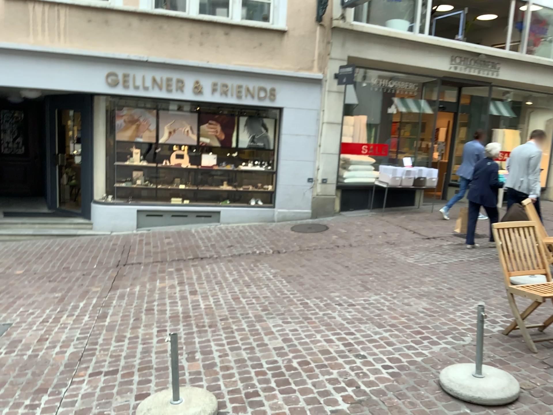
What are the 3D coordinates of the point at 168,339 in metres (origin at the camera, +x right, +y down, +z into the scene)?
(-0.86, 1.09, 3.83)

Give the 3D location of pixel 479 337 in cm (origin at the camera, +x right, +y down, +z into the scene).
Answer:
(117, 73, 260)

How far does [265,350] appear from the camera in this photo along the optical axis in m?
3.52

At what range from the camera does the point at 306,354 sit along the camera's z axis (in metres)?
3.42

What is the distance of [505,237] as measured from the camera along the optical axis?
3889 mm

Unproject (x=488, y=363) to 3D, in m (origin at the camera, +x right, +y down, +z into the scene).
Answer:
(1.48, 1.06, 3.16)

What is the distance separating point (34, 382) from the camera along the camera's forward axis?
126 inches

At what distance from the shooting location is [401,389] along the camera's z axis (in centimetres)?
288

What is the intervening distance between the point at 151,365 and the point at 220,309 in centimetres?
126

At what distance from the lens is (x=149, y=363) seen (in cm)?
340

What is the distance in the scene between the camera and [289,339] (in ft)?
12.2

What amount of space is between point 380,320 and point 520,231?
54.9 inches

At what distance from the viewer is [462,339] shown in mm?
3600

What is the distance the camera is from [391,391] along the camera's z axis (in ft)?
9.39
